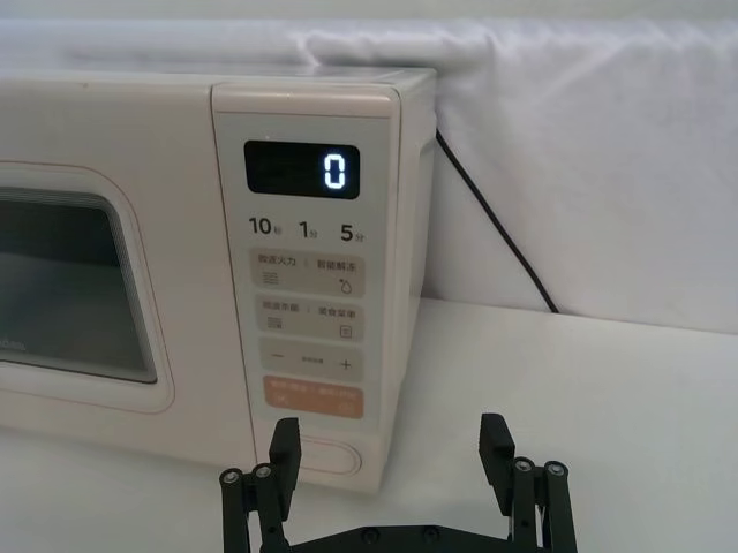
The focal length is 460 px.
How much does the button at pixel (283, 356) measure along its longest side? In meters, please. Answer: around 0.057 m
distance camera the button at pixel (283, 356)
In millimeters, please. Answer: around 250 mm
